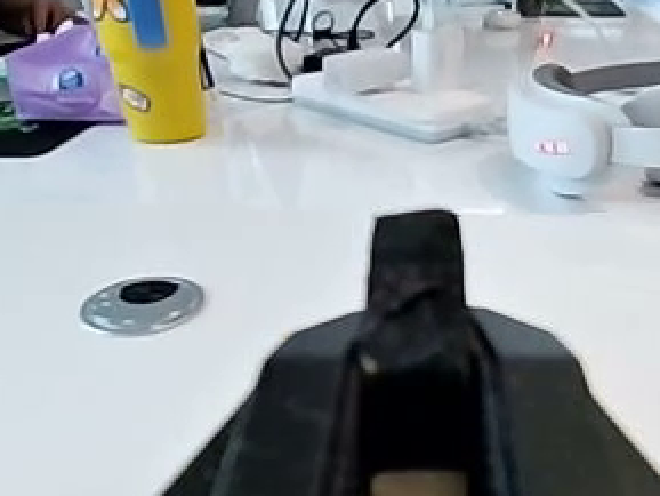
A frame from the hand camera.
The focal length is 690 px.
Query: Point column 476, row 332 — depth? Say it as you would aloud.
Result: eight centimetres
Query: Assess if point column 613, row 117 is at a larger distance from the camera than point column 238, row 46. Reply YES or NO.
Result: NO
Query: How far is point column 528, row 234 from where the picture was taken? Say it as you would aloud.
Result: thirty-nine centimetres
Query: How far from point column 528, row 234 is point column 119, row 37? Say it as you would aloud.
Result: thirty-eight centimetres
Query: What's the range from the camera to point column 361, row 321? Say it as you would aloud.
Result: nine centimetres
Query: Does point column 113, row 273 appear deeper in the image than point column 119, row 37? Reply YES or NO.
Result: NO
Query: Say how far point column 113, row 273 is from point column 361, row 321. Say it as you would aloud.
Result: thirty-one centimetres
